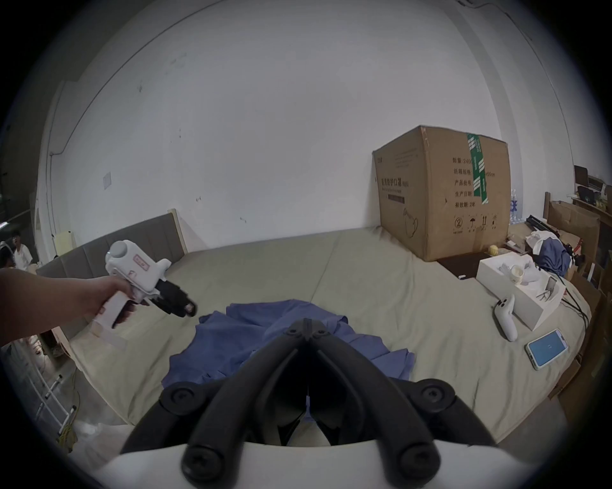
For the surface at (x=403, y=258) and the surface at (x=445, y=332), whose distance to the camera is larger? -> Looks like the surface at (x=403, y=258).
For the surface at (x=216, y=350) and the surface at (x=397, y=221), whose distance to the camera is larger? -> Looks like the surface at (x=397, y=221).
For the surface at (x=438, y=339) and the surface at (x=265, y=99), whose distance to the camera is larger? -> Looks like the surface at (x=265, y=99).
